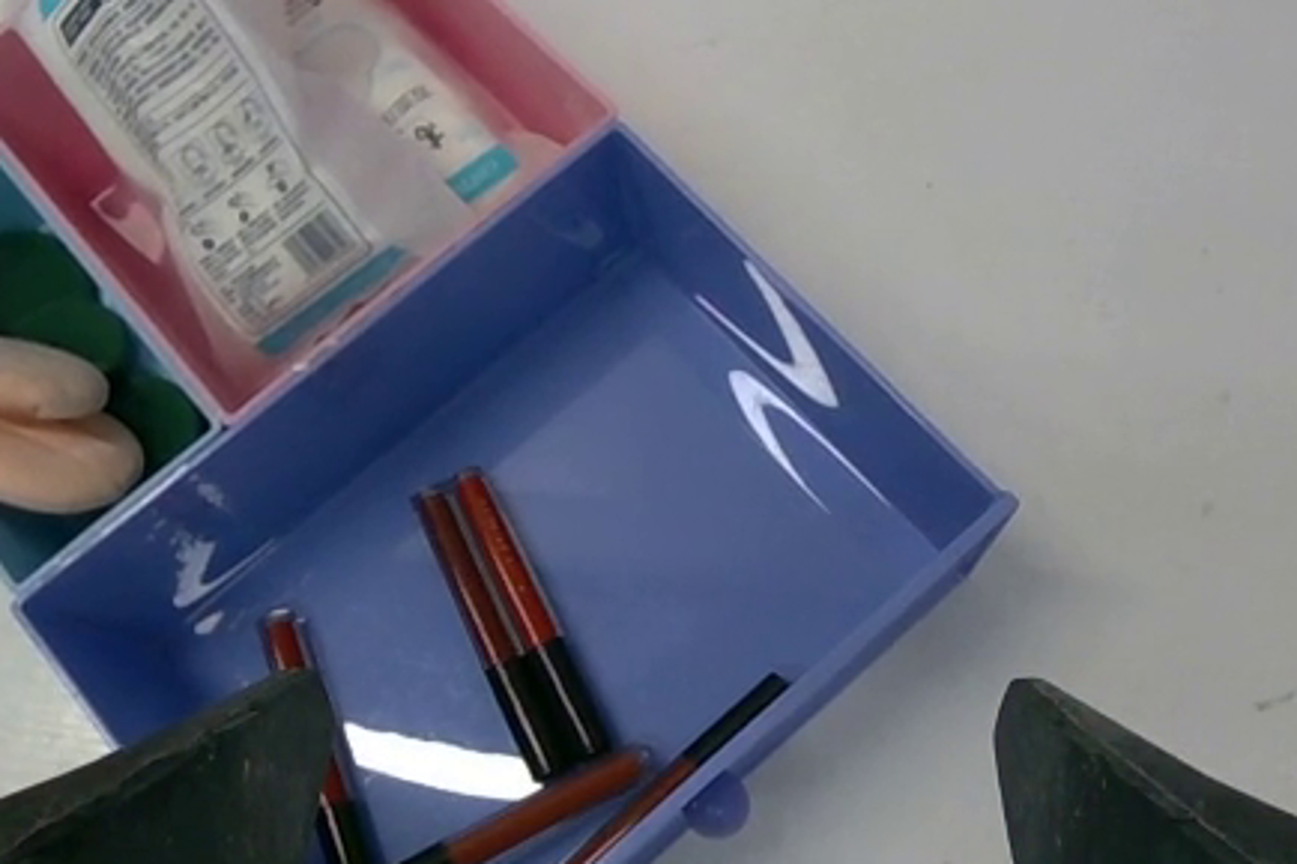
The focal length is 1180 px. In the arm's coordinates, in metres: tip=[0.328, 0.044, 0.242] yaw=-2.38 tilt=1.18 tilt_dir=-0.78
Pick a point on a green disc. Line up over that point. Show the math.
Green disc: at (13, 276)
Spot straight below the gripper: (734, 828)
Gap right in the picture: about -0.259 m
Gap up in the picture: about 0.194 m
Picture right, in the arm's axes = (cos(yaw), sin(yaw)) = (cos(-2.38), sin(-2.38)) = (-0.724, -0.690)
Picture up, in the arm's axes = (-sin(yaw), cos(yaw)) = (0.690, -0.724)
Move = gap right * picture right + gap up * picture up = -0.259 * (-0.724, -0.690) + 0.194 * (0.690, -0.724) = (0.321, 0.038) m
New position = tip + move = (0.328, 0.044) + (0.321, 0.038) = (0.649, 0.082) m
Distance to move = sqrt(0.321^2 + 0.038^2) = 0.323 m
Lined up already (within 0.02 m)? 0.323 >= 0.02, so no
